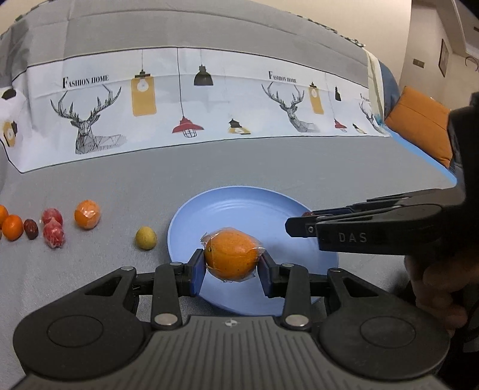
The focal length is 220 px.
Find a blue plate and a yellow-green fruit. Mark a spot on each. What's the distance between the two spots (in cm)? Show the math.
Blue plate: at (260, 213), depth: about 31.7 cm
Yellow-green fruit: at (145, 237), depth: about 23.6 cm
Difference across the image: about 14.0 cm
Depth difference = 31.7 - 23.6 = 8.1 cm
Distance = sqrt(difference across the image^2 + depth difference^2) = sqrt(14.0^2 + 8.1^2) = 16.2 cm
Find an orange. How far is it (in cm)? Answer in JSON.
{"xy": [87, 211], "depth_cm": 23.8}
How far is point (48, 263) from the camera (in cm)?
18.9
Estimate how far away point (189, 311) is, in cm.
19.2
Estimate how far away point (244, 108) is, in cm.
61.7
